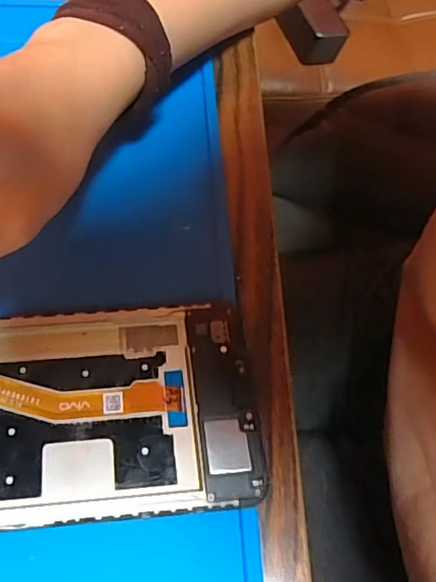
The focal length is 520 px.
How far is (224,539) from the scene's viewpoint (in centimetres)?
18.4

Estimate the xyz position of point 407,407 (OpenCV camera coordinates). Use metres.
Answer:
(0.124, 0.075, 0.381)

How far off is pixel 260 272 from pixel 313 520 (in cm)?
27.3

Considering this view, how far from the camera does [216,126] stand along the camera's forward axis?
0.829 ft

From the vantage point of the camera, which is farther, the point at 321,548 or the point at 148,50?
the point at 321,548

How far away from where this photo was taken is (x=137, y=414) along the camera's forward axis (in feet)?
0.627

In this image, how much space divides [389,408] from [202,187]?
0.788ft

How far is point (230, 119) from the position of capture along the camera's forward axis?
0.843 ft

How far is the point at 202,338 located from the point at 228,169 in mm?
87

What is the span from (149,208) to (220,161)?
0.044 m

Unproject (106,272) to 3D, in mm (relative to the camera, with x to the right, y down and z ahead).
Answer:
(-47, -8, 214)

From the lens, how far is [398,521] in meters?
0.348

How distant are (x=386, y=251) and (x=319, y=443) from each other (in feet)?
0.627

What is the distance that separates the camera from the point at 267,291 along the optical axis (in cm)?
22.5

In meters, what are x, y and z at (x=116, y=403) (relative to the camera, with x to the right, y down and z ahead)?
(-0.037, 0.040, 0.191)

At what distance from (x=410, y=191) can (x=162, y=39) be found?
1.446ft

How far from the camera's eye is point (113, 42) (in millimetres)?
189

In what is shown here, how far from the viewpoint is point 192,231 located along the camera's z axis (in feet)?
0.754

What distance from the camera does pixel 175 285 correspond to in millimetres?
218

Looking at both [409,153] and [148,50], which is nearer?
[148,50]

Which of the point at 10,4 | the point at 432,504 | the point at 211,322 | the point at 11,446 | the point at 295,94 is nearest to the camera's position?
the point at 11,446

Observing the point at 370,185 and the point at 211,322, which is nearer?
the point at 211,322

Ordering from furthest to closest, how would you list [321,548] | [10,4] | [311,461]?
[311,461] > [321,548] > [10,4]
